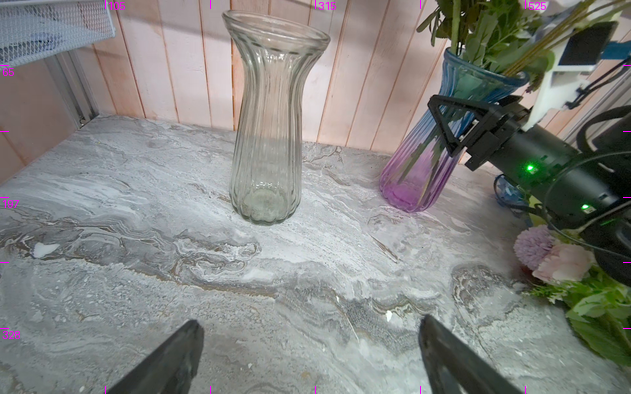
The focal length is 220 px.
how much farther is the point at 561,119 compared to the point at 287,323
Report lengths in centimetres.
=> 33.4cm
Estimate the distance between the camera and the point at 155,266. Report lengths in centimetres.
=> 24.4cm
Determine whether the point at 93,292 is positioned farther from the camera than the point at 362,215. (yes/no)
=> no
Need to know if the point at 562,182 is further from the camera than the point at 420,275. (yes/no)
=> no
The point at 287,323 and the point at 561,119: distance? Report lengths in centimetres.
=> 80.6cm
